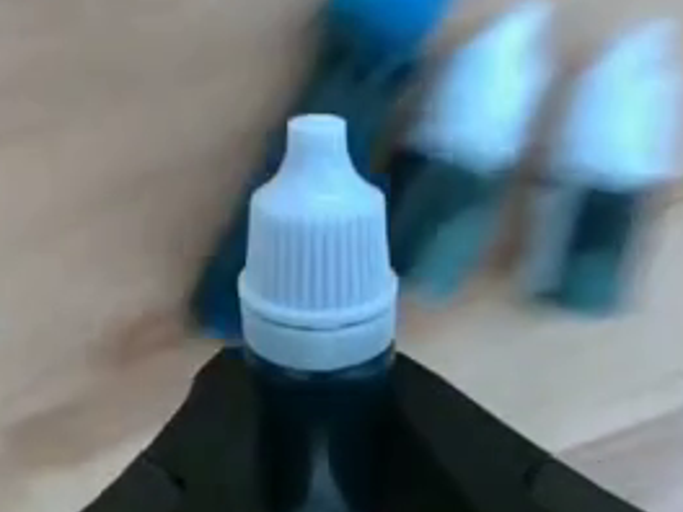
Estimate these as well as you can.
The point at 161,151 sits 14.2 centimeters from the camera.
Of the point at 218,91 and the small dropper bottle located at 322,314, nearest the camera position is the small dropper bottle located at 322,314.
The point at 500,177 and the small dropper bottle located at 322,314 are 8.2 centimeters apart.
For the point at 335,130 versus the point at 500,177, closer to the camera is the point at 335,130.
The distance from the camera to the point at 288,479 comes out to 9.1 centimeters.
The vector from the point at 200,435 to the point at 161,151 has a length of 7.4 centimeters.
The distance from the camera to the point at 200,435 comes out to 7.9 centimeters.
